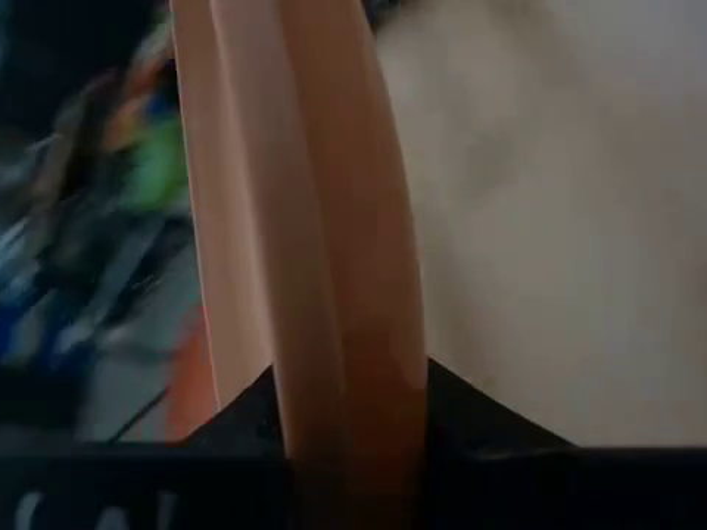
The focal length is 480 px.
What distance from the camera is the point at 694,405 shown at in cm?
20.5

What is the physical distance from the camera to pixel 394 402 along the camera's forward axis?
2.51 inches

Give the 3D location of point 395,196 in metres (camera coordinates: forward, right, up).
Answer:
(0.067, 0.006, 0.009)

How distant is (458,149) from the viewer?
344 mm

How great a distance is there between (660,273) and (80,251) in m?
3.72

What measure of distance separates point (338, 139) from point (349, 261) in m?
0.02

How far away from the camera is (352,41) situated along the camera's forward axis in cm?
6.7

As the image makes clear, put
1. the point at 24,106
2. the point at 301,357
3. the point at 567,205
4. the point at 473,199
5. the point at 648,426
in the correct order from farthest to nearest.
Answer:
the point at 24,106, the point at 473,199, the point at 567,205, the point at 648,426, the point at 301,357

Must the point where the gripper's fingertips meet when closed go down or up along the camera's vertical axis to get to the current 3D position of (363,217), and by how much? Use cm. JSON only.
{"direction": "up", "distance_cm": 2.6}

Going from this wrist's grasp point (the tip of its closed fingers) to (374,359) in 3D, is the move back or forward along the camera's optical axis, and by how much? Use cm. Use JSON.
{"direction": "back", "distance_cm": 4.7}

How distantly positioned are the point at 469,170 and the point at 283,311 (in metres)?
0.29

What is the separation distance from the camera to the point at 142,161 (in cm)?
47.9

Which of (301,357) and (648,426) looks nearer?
(301,357)

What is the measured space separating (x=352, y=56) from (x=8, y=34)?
400.2 cm

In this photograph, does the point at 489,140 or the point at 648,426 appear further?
the point at 489,140

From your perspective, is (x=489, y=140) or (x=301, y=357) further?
(x=489, y=140)

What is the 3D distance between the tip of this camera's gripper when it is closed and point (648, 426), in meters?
0.17

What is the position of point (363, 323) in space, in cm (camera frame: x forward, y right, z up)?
(6.3, 0.1, -0.8)

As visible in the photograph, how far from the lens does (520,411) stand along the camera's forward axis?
0.26 meters

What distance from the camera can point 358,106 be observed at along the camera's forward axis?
6.6 centimetres

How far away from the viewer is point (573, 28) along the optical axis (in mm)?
300

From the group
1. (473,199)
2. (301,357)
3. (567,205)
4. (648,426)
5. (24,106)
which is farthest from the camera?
(24,106)

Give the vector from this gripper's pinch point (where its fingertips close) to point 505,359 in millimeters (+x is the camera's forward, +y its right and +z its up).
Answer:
(163, 84, -33)

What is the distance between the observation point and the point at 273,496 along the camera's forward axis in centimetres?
3.8

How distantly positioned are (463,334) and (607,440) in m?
0.10

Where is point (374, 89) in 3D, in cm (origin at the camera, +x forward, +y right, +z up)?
(6.7, 0.3, 2.5)

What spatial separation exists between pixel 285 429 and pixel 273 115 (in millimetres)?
41
